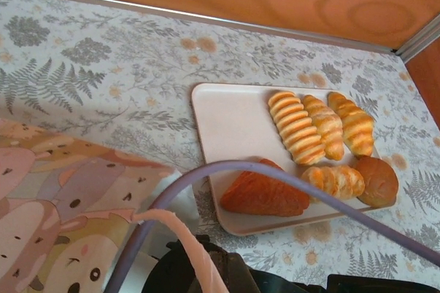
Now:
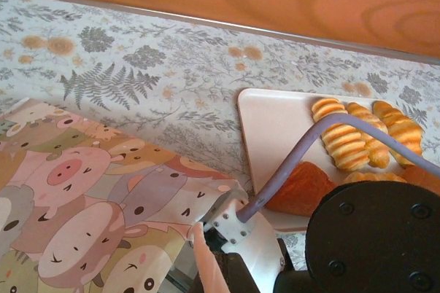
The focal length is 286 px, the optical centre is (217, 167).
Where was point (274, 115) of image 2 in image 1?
[230, 111]
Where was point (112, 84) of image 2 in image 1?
[49, 84]
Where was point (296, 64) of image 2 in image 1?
[252, 55]
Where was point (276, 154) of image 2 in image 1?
[233, 153]
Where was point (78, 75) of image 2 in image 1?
[8, 74]
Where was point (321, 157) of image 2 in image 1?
[278, 153]
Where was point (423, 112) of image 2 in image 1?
[374, 101]
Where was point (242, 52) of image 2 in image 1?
[195, 44]
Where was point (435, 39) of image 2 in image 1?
[384, 29]
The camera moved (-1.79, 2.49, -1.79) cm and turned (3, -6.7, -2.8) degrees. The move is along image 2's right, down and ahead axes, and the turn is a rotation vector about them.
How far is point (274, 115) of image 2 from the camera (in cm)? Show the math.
Same point in image 1: (230, 111)
Lens distortion: small
With the camera's turn undone = (230, 111) rotated by (-3, 6.7, 2.8) degrees = (266, 127)
Disparity in y = 127 - 115 = 12 px
Pixels from centre = 127 - 167 = -40 px
Depth = (focal length * move down - pixels from centre * move ahead) / disparity = (286 * 2.49 - (-40) * (-1.79)) / 12 = (712.14 - 71.6) / 12 = 640.54 / 12 = 53.4 cm
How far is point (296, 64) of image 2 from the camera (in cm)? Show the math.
Same point in image 1: (252, 55)
Lens distortion: small
With the camera's turn undone = (252, 55) rotated by (-3, 6.7, 2.8) degrees = (291, 72)
Disparity in y = 72 - 64 = 8 px, too small to triangulate
Depth by eye: about 60.6 cm
